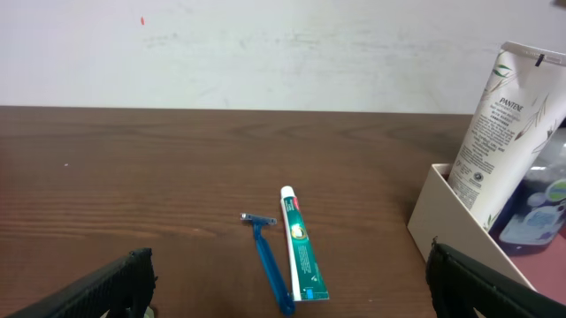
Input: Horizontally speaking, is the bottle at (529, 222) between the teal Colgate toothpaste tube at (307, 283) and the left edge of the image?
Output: No.
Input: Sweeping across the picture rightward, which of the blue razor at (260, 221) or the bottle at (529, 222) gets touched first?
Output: The blue razor.
